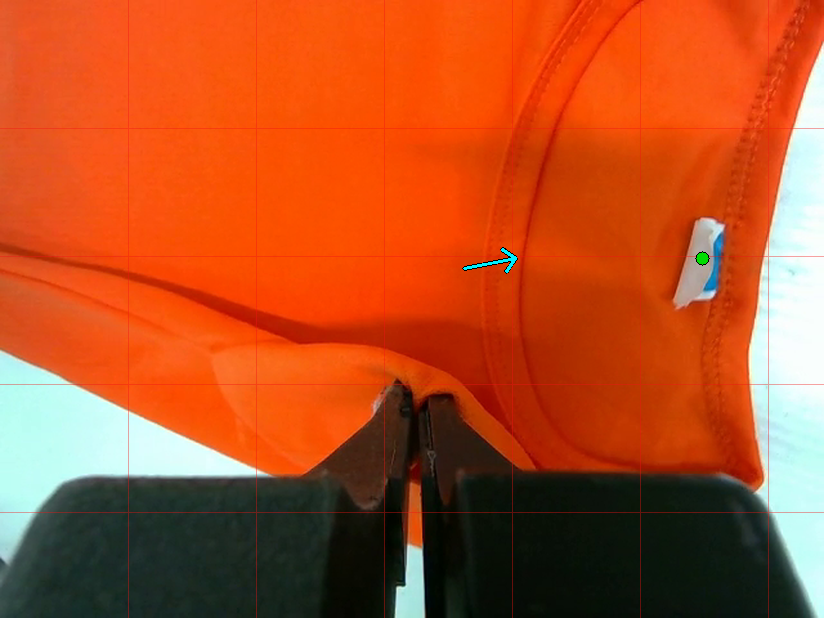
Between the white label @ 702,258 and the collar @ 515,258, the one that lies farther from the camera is the collar.
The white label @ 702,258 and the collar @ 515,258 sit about 6.1 cm from each other.
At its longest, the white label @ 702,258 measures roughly 2.6 cm.
